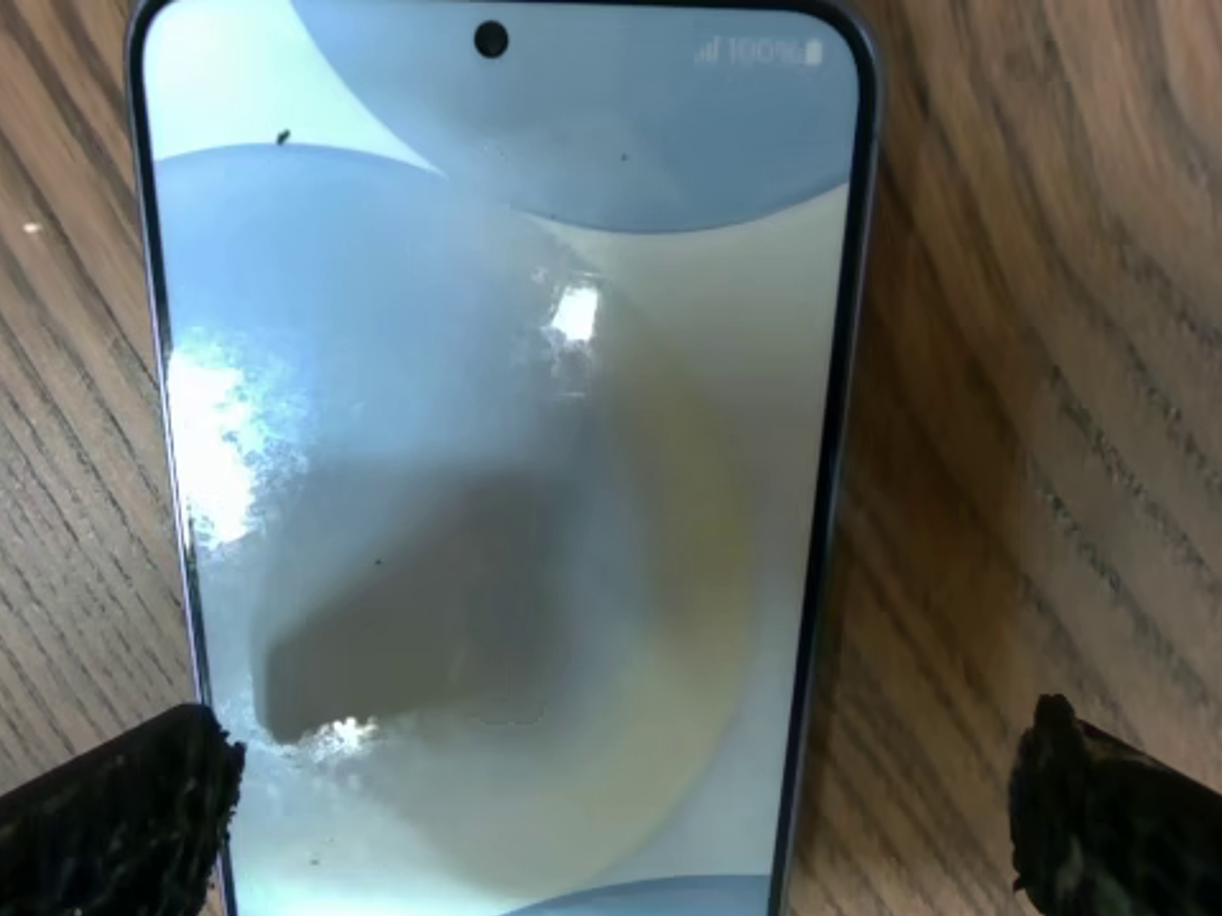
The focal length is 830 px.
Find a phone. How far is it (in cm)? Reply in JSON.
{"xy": [506, 207], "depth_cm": 8.4}
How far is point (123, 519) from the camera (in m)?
0.11
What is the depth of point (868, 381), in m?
0.10
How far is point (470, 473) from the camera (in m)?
0.09
